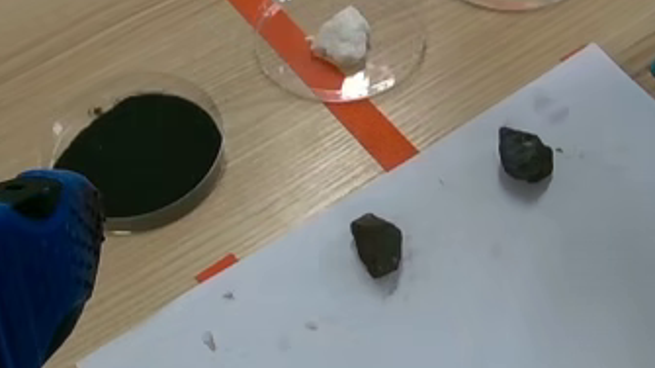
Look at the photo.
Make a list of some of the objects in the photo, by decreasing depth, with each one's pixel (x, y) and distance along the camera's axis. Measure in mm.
white rock: [343, 40], 394 mm
black powder dish: [151, 157], 369 mm
dark rock: [523, 155], 346 mm
dark rock: [378, 243], 324 mm

